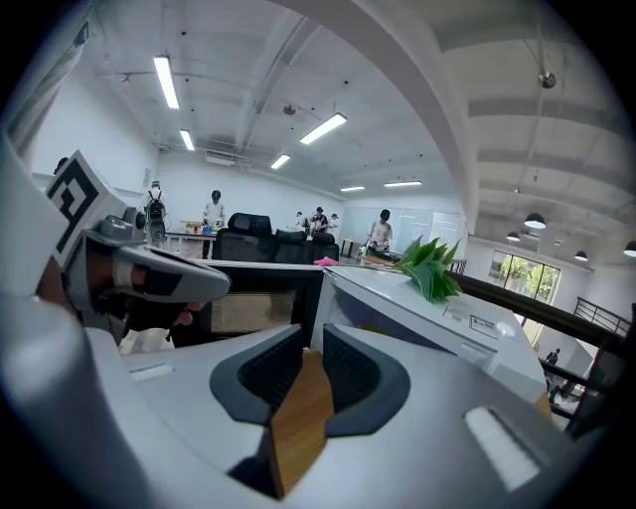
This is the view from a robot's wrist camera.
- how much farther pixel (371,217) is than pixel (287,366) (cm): 547
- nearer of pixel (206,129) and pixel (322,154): pixel (206,129)
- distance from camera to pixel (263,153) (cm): 442
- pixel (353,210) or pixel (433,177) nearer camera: pixel (433,177)
